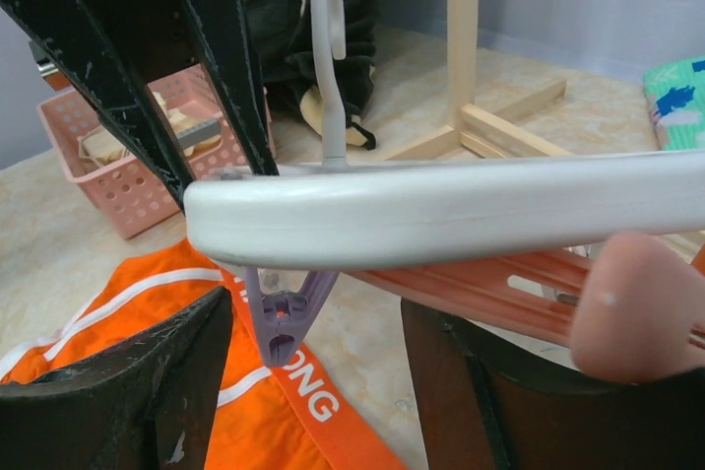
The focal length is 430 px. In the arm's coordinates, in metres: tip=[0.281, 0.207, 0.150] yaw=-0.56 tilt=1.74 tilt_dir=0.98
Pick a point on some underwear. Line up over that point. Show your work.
Underwear: pixel (288, 426)
Spot straight below the gripper: (319, 295)
Error right in the image ~ -0.042 m
Error up in the image ~ 0.021 m (measured parallel to the ground, though from here the point appears below the landing spot)
Image right, in the arm's axes = (cos(yaw), sin(yaw)) = (cos(-0.56), sin(-0.56)) = (0.847, -0.531)
Image up, in the arm's axes = (-sin(yaw), cos(yaw)) = (0.531, 0.847)
Move = error right * image right + error up * image up = -0.042 * (0.847, -0.531) + 0.021 * (0.531, 0.847) = (-0.024, 0.040) m
Goal = tip + move = (0.281, 0.207) + (-0.024, 0.040) = (0.257, 0.247) m
Distance to move = sqrt((-0.024)**2 + 0.040**2) = 0.047 m
Lined up to begin with (within 0.02 m)? 0.047 >= 0.02, so no
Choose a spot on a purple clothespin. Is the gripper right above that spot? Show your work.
Purple clothespin: pixel (286, 309)
Spot straight below the gripper: (319, 295)
Error right in the image ~ -0.010 m
Error up in the image ~ -0.008 m
Image right, in the arm's axes = (cos(yaw), sin(yaw)) = (cos(-0.56), sin(-0.56)) = (0.847, -0.531)
Image up, in the arm's axes = (-sin(yaw), cos(yaw)) = (0.531, 0.847)
Move = error right * image right + error up * image up = -0.010 * (0.847, -0.531) + (-0.008) * (0.531, 0.847) = (-0.013, -0.001) m
Goal = tip + move = (0.281, 0.207) + (-0.013, -0.001) = (0.268, 0.206) m
Distance to move = sqrt((-0.013)**2 + (-0.001)**2) = 0.013 m
Lined up (within 0.02 m)? 0.013 < 0.02, so yes
